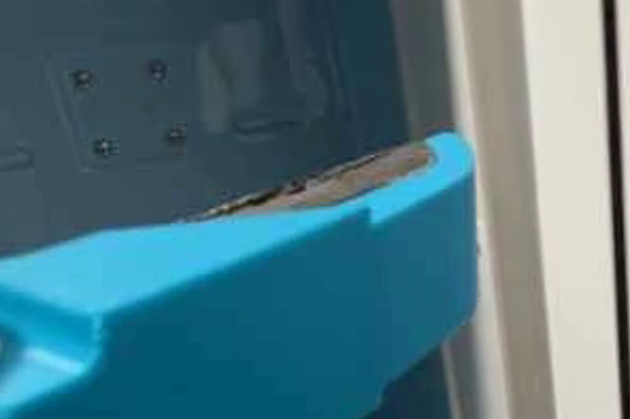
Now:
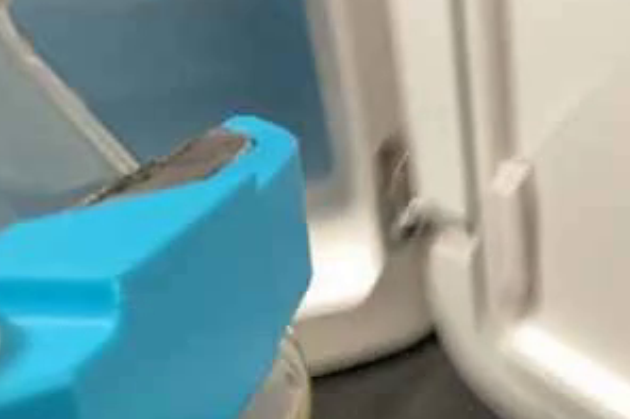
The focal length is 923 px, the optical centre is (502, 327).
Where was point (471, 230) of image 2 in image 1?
out of view
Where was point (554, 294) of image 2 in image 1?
out of view
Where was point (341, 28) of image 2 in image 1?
out of view
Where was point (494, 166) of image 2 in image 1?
out of view
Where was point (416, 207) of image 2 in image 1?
out of view
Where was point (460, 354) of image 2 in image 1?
out of view
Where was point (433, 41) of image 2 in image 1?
out of view
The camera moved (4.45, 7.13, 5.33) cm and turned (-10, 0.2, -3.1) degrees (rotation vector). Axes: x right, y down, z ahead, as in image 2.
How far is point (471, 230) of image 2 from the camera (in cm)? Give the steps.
In image 1: out of view, so can't triangulate
Depth by eye ≈ 24.7 cm
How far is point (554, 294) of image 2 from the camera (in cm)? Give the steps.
In image 1: out of view, so can't triangulate
Depth by eye ≈ 23.6 cm
